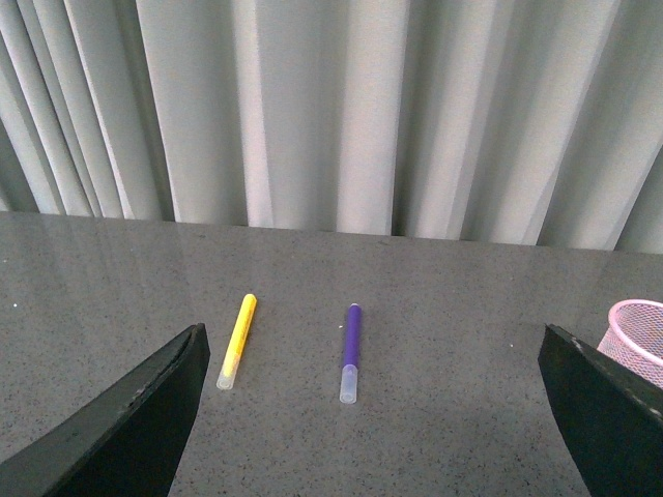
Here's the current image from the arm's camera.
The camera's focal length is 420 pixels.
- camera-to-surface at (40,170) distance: 64 cm
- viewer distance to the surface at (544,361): 10 cm
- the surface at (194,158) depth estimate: 62 cm
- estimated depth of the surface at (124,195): 64 cm
